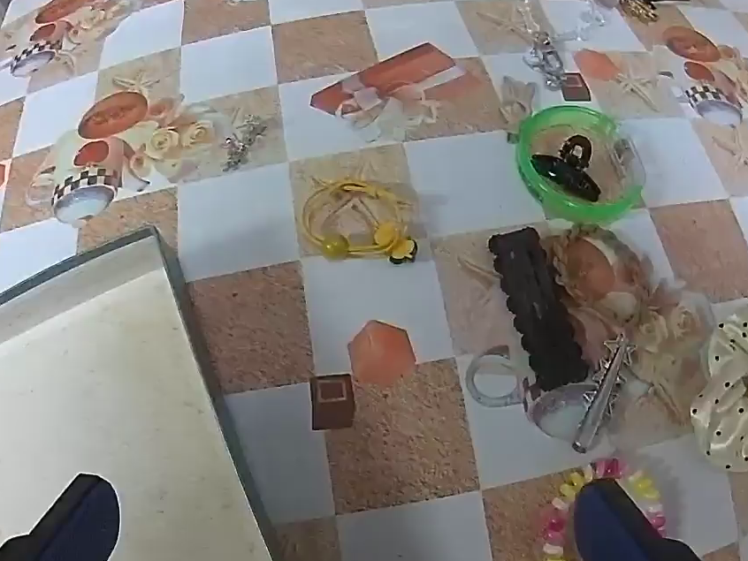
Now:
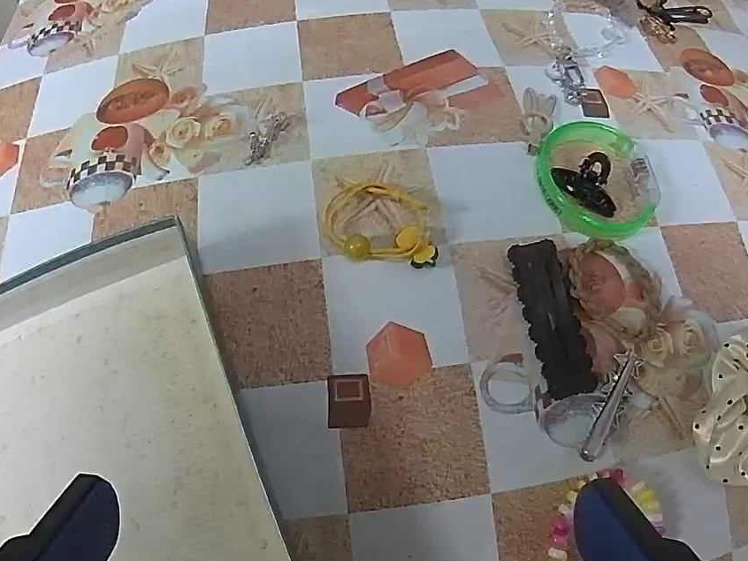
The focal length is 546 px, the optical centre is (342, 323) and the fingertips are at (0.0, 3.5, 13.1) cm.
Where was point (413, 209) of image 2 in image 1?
[391, 204]
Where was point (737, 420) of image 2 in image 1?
[737, 403]
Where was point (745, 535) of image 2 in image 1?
out of view
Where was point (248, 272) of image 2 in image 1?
[229, 278]
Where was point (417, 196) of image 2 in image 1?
[395, 191]
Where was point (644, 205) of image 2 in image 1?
[629, 187]
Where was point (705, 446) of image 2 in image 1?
[704, 431]
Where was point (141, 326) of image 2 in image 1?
[125, 336]
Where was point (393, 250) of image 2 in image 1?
[372, 247]
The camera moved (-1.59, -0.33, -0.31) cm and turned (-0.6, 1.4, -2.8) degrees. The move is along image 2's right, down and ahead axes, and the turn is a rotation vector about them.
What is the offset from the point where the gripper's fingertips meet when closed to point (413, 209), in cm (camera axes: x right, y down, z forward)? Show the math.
In image 1: (391, 204)
Lens distortion: small
Corrected for the turn = (391, 204) rotated by (0.6, -1.4, 2.8) degrees = (384, 200)
Shift in x = 384 - 413 = -29 px
Pixels from centre = 384 - 342 = 42 px
Depth = (focal length * move right - pixels from centre * move ahead) / shift = (546 * (-1.59) - 42 * (-0.31)) / (-29) = (-868.14 - (-13.02)) / (-29) = -855.12 / (-29) = 29.5 cm
Right of the camera ~ 3.9 cm
Down from the camera ~ -6.3 cm
Offset = (right, down, depth) - fingertips = (3.9, -6.3, 29.5) - (0.0, 3.5, 13.1) = (3.9, -9.8, 16.4) cm
Would the fingertips close on that exact spot? no
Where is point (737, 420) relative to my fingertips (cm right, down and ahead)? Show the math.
In image 1: (737, 403)
Lens distortion: too large to triangulate
Depth by eye ~ 22.2 cm
Right of the camera ~ 20.1 cm
Down from the camera ~ 5.0 cm
Offset = (right, down, depth) - fingertips = (20.1, 5.0, 22.2) - (0.0, 3.5, 13.1) = (20.1, 1.5, 9.1) cm
Would the fingertips close on that exact spot? no
